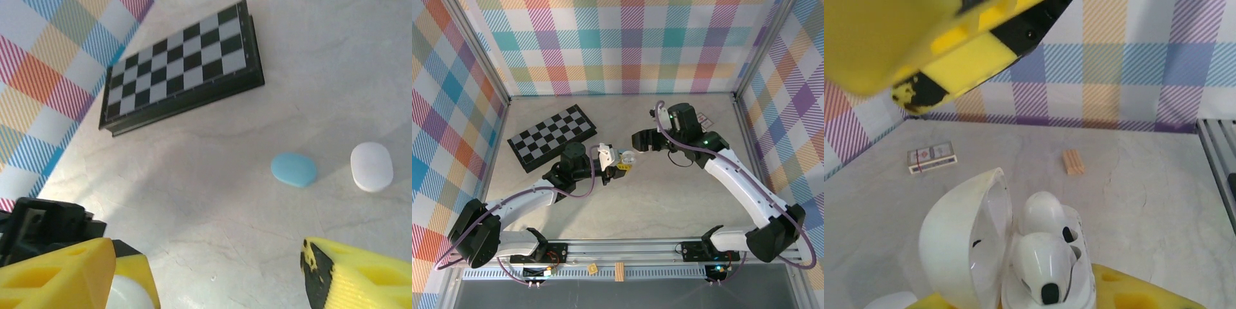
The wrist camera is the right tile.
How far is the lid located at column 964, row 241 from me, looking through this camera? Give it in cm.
5.1

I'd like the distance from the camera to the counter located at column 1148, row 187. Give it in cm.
46.6

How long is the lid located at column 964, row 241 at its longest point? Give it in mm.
30

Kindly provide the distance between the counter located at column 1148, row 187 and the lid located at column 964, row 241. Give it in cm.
45.1

